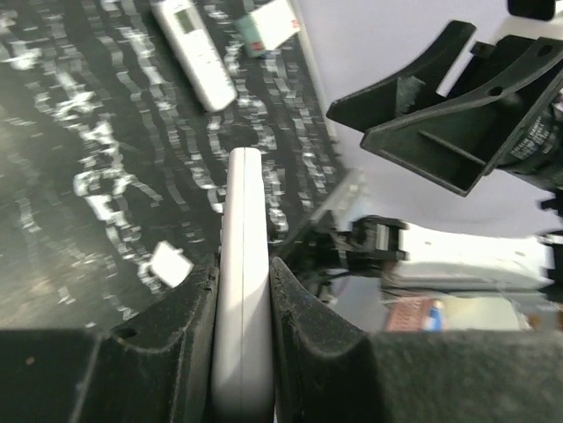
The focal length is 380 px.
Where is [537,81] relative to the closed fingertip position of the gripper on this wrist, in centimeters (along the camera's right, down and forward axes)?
(16.6, -9.6, 8.8)

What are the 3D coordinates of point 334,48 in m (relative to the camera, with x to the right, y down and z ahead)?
(0.104, -0.324, 0.766)

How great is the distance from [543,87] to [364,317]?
657mm

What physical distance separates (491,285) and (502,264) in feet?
1.048

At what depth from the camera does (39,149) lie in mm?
292

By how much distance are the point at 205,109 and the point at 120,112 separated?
0.126 m

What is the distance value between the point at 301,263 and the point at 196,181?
9.55 inches

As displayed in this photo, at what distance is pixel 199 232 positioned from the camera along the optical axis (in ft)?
1.431

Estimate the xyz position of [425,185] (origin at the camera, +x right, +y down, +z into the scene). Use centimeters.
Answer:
(29.9, -5.4, 82.3)

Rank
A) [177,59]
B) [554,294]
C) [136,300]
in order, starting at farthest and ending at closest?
[554,294] → [177,59] → [136,300]

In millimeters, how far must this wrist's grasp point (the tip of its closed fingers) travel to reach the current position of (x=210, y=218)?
314

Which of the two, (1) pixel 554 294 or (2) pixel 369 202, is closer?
(1) pixel 554 294

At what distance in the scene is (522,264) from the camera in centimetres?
53.9

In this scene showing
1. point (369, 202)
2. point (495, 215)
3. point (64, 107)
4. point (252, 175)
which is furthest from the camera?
point (369, 202)

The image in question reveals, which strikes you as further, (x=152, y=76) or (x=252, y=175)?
(x=152, y=76)

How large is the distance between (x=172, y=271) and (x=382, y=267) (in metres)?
0.316

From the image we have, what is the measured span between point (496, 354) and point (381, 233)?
0.548 metres

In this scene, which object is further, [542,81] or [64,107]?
[64,107]

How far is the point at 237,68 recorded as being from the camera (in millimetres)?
533

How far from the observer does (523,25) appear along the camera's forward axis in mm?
272

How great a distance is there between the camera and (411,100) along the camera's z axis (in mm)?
304

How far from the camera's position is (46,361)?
3.1cm

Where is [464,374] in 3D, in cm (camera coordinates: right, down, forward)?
(1.5, 1.4, 3.3)

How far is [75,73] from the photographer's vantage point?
325 mm

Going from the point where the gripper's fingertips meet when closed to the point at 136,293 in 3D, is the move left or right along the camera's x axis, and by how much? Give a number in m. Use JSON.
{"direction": "left", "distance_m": 0.125}

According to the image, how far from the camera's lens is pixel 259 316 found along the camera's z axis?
0.106 metres

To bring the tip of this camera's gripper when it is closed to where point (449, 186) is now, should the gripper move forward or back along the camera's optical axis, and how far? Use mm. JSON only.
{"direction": "forward", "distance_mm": 114}
